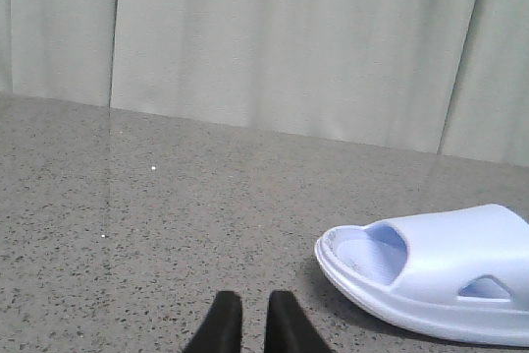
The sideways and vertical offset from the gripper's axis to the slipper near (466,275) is 11.7 cm right and 6.6 cm down.
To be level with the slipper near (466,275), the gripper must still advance 13.3 cm.
